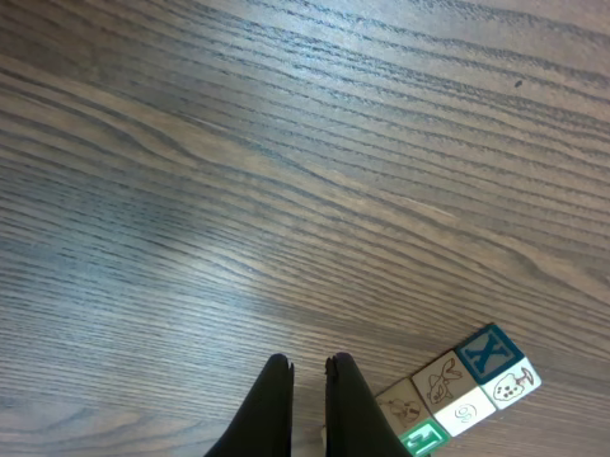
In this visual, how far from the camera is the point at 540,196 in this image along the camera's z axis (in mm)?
211

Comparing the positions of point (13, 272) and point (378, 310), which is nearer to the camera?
point (13, 272)

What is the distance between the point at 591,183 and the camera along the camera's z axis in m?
0.214

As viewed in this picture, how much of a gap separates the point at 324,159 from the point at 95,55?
94 mm

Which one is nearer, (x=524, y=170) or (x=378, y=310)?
(x=524, y=170)

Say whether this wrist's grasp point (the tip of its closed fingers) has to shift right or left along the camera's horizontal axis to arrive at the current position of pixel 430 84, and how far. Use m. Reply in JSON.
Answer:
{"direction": "right", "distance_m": 0.054}

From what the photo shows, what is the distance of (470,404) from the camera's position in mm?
231

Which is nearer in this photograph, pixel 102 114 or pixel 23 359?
pixel 102 114

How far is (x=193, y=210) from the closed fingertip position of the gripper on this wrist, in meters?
0.103

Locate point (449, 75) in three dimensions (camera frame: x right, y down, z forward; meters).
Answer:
(0.061, -0.064, 0.173)

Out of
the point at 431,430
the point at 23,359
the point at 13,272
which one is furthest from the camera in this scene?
the point at 431,430

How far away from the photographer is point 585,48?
0.180m

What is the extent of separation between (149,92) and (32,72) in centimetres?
3.9

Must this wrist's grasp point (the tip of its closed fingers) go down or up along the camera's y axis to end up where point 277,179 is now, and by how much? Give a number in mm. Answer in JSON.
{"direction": "up", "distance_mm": 55}

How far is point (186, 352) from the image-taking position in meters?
0.211

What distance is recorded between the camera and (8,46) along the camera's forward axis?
13.8 cm

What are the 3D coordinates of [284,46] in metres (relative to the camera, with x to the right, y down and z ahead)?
(-0.008, -0.069, 0.156)

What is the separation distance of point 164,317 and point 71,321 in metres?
0.041

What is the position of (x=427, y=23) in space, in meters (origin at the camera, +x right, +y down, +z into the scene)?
(0.048, -0.081, 0.162)

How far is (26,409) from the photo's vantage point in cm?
20.7

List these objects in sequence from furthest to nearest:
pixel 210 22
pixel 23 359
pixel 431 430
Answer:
pixel 431 430, pixel 23 359, pixel 210 22

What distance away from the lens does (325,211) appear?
190 mm

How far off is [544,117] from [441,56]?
0.063 metres

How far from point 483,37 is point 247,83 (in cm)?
9.9

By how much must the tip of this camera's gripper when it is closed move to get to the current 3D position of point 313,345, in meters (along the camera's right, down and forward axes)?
(0.006, 0.030, 0.131)

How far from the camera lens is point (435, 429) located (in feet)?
0.773

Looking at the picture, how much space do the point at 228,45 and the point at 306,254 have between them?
0.097 meters
